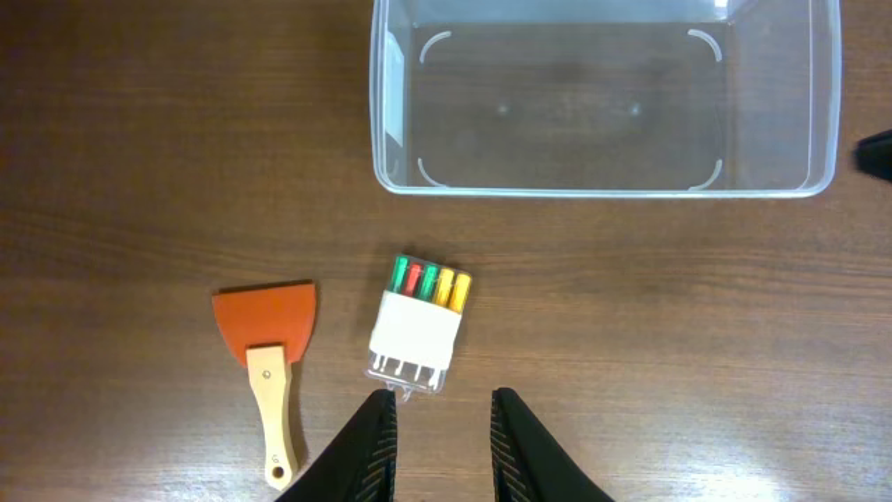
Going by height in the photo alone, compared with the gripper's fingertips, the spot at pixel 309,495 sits lower.
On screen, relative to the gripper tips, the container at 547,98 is higher.
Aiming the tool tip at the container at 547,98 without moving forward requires 9.1 centimetres right and 1.6 centimetres up.
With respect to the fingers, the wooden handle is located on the left.
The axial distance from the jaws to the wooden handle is 24.8 centimetres.
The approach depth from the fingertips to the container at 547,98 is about 36.6 centimetres.
